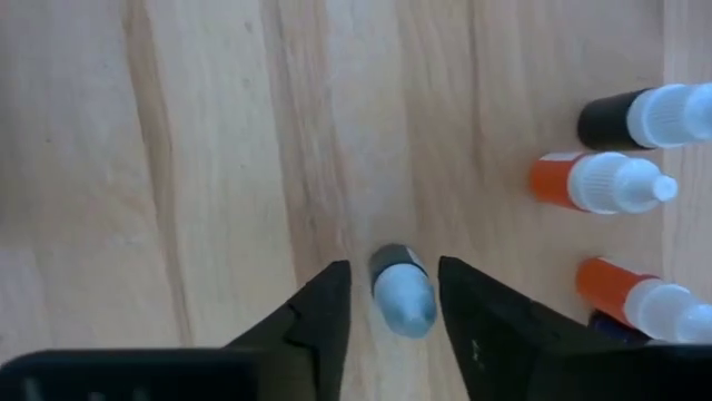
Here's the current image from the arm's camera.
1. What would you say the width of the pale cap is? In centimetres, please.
Around 1.5 cm
